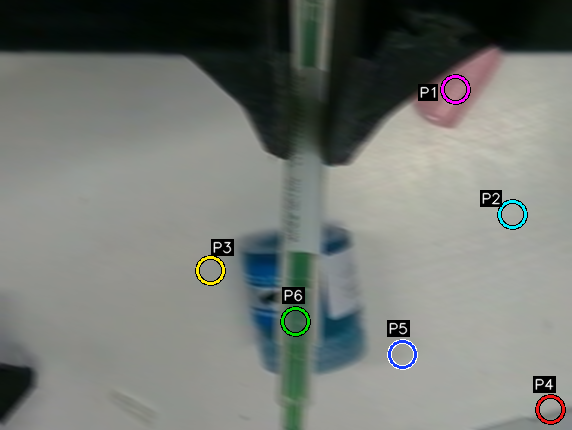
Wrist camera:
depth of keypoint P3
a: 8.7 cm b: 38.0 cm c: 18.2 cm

b

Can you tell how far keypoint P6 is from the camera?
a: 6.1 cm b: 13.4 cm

b

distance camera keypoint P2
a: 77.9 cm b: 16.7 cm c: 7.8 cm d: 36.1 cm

d

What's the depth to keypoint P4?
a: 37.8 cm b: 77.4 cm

a

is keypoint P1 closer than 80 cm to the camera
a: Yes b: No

a

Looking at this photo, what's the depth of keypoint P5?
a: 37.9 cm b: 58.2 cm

a

